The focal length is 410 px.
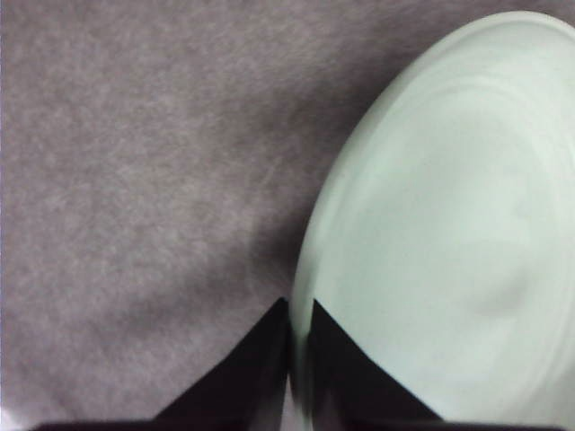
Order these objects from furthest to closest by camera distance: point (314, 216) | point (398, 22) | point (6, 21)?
point (398, 22), point (6, 21), point (314, 216)

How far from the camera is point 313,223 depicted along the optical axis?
10.1 cm

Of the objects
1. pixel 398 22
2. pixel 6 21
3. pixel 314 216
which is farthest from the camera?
pixel 398 22

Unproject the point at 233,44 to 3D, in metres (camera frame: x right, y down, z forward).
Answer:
(-0.022, -0.060, 0.143)

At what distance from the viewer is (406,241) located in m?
0.15

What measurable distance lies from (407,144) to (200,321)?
0.335ft

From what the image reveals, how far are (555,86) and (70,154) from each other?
7.16 inches

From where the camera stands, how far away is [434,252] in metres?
0.16

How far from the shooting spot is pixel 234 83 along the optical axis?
145 millimetres

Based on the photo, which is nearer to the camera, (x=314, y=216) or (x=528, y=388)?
(x=314, y=216)

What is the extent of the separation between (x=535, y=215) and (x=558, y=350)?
6.9 cm

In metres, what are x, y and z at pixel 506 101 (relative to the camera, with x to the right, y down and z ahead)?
(0.081, -0.043, 0.156)

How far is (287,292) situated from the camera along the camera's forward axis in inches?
6.60

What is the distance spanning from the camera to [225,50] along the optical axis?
0.14 meters

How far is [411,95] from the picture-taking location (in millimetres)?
130

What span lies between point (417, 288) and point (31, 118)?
14.6 cm

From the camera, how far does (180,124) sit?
14.3 centimetres

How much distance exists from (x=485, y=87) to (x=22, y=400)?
20.3 cm

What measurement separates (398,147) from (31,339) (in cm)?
14.4

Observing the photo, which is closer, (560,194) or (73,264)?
(73,264)

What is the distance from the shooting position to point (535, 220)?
179 mm

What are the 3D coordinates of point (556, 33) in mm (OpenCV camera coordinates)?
(95, -66, 147)
